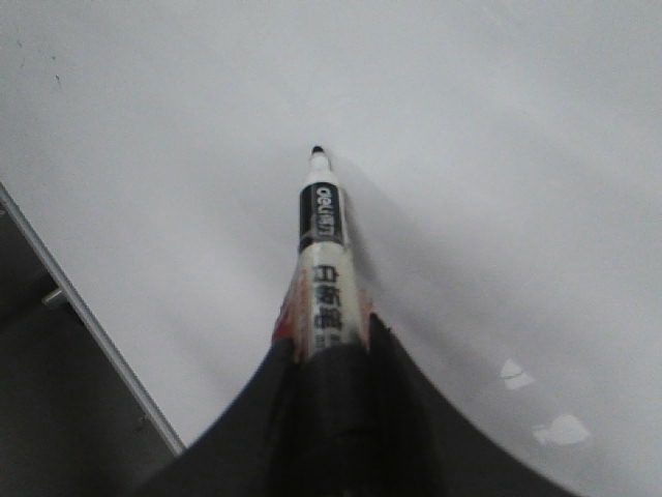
Find a marker and give the pixel. -> (323, 269)
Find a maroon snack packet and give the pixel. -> There isn't a maroon snack packet in this view.
